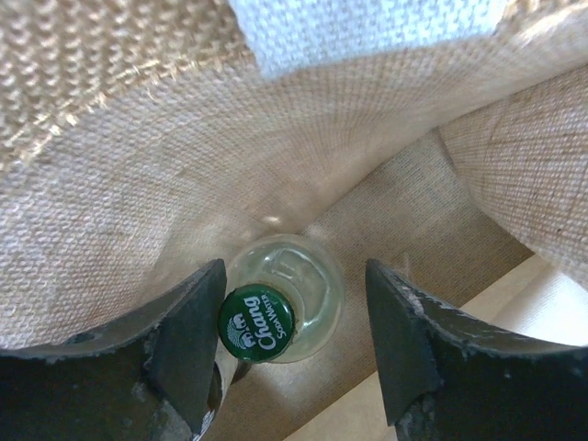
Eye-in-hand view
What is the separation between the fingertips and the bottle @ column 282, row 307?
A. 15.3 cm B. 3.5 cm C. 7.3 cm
B
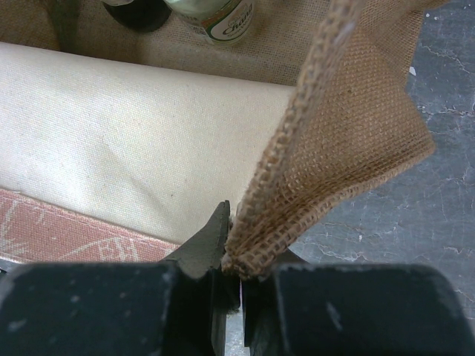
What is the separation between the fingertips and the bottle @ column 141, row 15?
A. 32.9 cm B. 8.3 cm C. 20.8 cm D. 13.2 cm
C
